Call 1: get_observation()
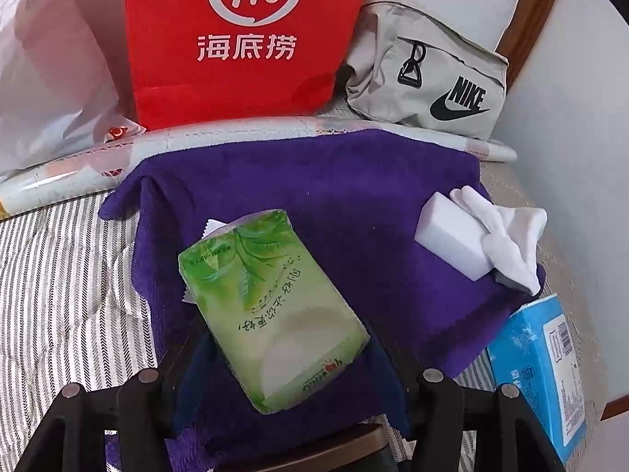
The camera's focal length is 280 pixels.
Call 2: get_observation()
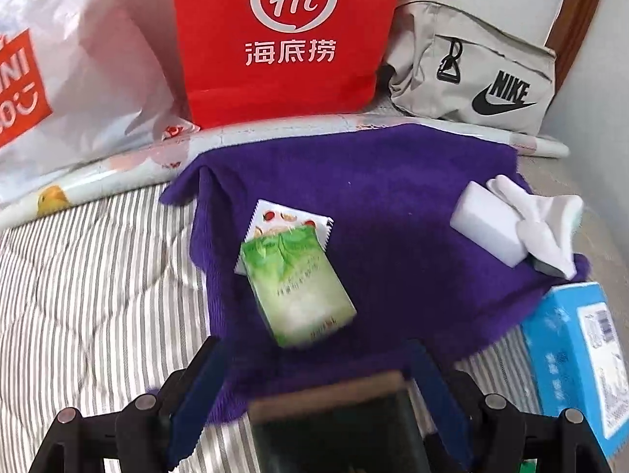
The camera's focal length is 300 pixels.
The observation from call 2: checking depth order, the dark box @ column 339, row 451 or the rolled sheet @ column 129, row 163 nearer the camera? The dark box
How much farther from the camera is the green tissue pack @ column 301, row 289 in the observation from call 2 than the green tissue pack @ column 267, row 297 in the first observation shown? 7.9 cm
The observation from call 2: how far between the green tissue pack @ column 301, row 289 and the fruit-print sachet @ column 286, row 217 About 7.9 cm
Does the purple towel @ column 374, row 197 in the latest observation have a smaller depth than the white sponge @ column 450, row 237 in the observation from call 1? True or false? False
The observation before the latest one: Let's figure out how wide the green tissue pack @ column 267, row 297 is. About 5.0 cm
